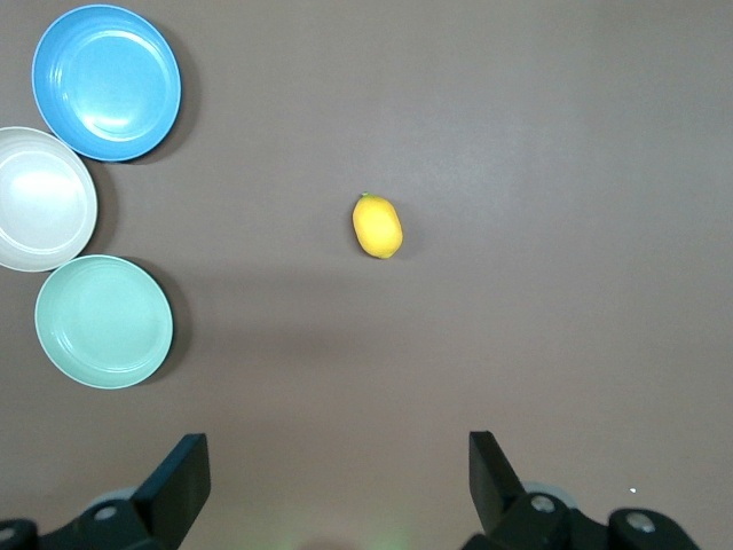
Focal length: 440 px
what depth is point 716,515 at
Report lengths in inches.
Looks like 27.4 inches.
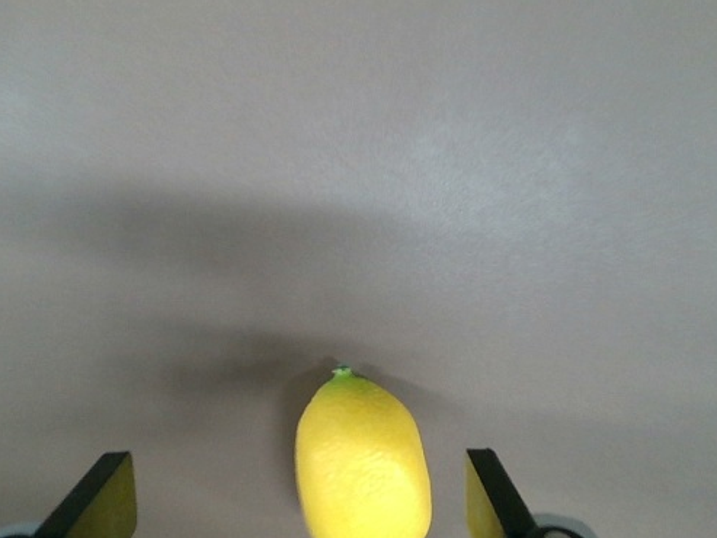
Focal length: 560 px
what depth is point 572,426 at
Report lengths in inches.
Looks like 11.8 inches.
